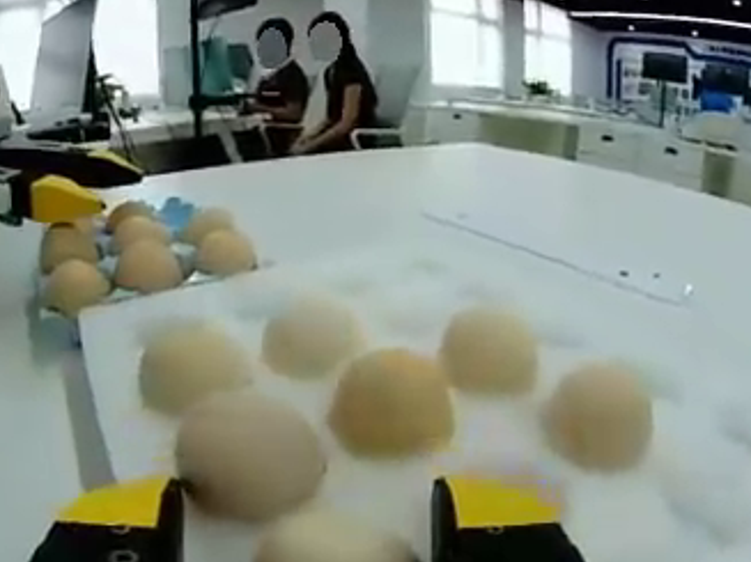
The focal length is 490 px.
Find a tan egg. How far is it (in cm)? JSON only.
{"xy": [393, 400], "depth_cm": 14.6}
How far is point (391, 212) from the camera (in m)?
0.540
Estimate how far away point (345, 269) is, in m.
0.291
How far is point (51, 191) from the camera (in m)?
0.277
